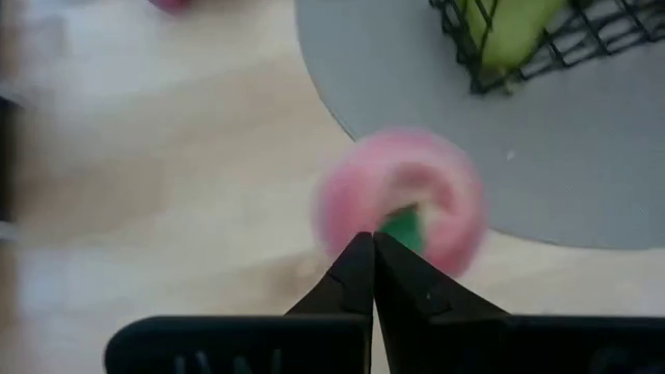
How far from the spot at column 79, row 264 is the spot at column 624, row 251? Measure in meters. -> approx 0.364 meters
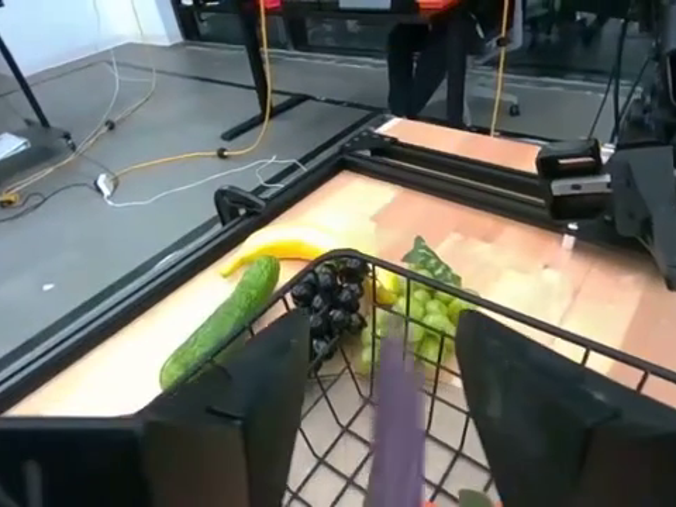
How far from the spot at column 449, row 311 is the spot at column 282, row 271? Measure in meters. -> approx 0.220 meters
